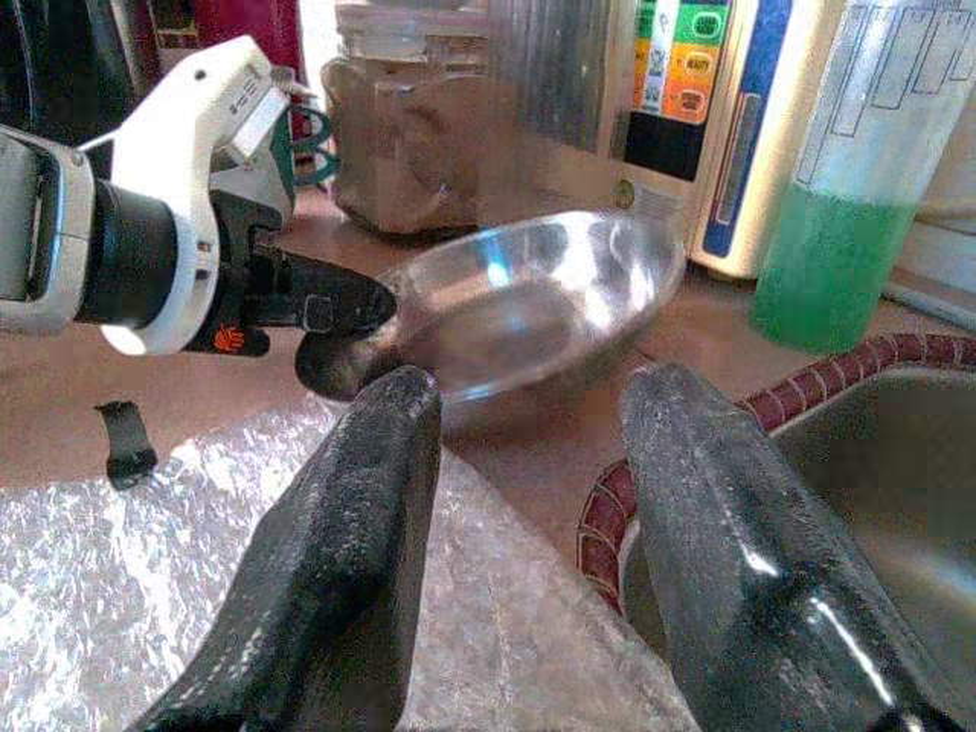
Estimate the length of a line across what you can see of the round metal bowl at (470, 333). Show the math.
Physical span ≈ 16.0 cm
Endpoints: (310, 387), (684, 262)
Span in pixels = √((684 − 310)² + (387 − 262)²) = 394 px
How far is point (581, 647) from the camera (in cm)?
14.9
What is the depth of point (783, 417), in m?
0.290
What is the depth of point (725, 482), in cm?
6.6
